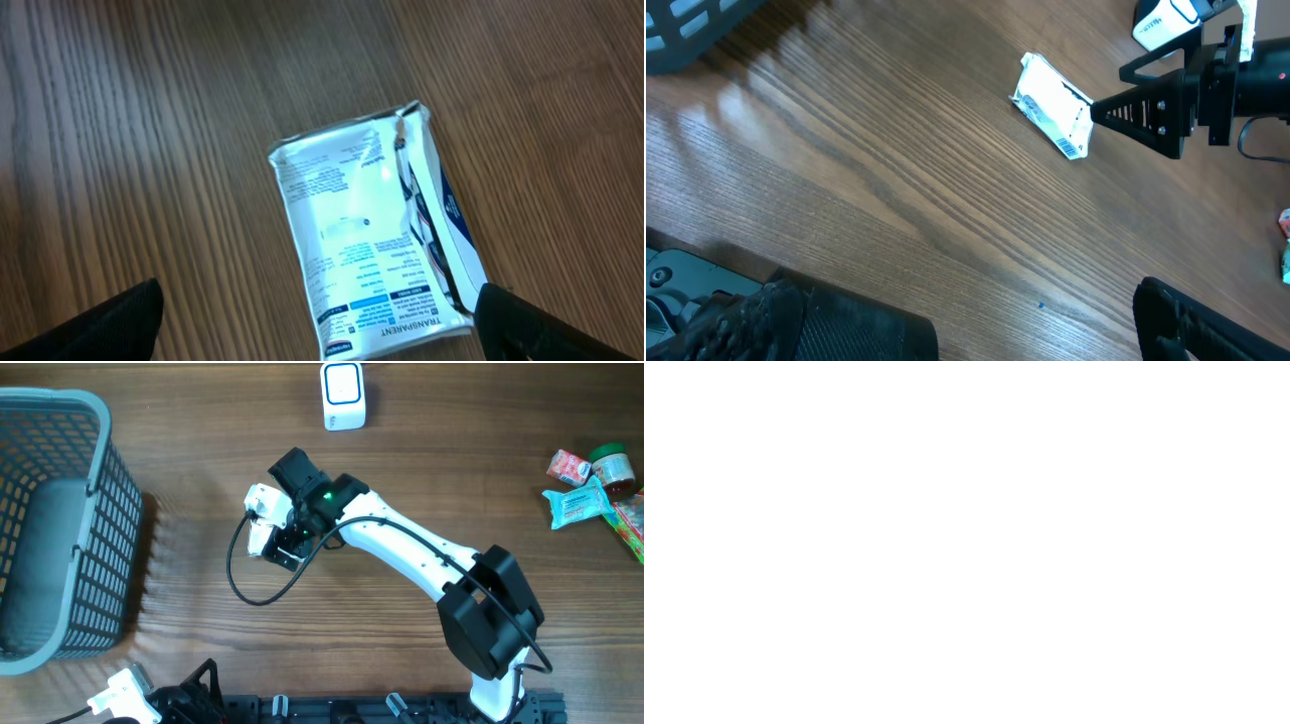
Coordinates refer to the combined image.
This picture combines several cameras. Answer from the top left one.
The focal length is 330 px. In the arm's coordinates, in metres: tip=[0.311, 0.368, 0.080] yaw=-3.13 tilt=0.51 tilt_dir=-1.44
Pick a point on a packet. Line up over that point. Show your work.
Packet: pixel (372, 240)
Spot straight below the gripper: (328, 259)
Error right in the image ≈ 0.021 m
Error up in the image ≈ 0.010 m
Image right, in the arm's axes = (cos(yaw), sin(yaw)) = (cos(-3.13), sin(-3.13)) = (-1.000, -0.012)
Image up, in the arm's axes = (-sin(yaw), cos(yaw)) = (0.012, -1.000)
Move = error right × image right + error up × image up = 0.021 × (-1.000, -0.012) + 0.010 × (0.012, -1.000) = (-0.021, -0.010) m
Target = tip + move = (0.311, 0.368) + (-0.021, -0.010) = (0.290, 0.358) m
Distance to move = √((-0.021)² + (-0.010)²) = 0.023 m
Lined up already (within 0.02 m)? 0.023 ≥ 0.02, so no
